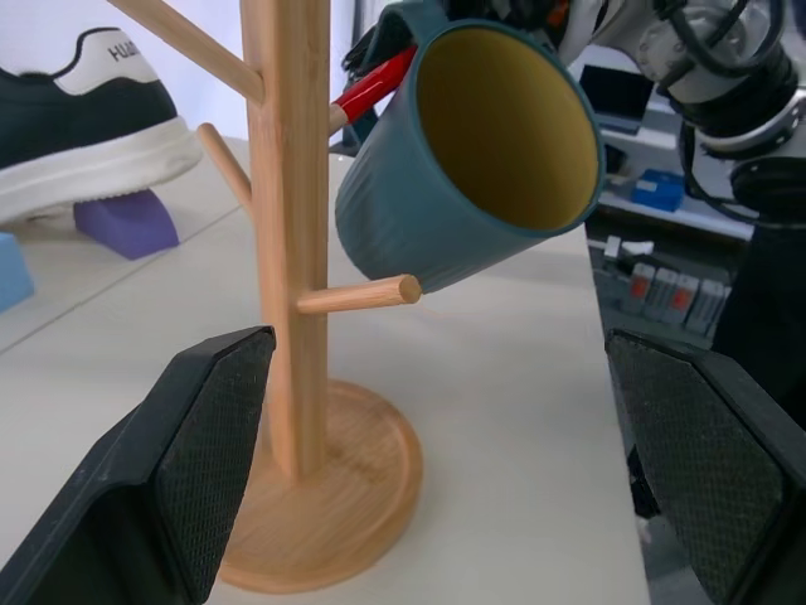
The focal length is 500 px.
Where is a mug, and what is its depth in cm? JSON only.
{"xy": [432, 211], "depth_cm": 17.4}
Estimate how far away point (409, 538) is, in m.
0.235
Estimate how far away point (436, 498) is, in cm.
25.7
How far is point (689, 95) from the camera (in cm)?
30.1
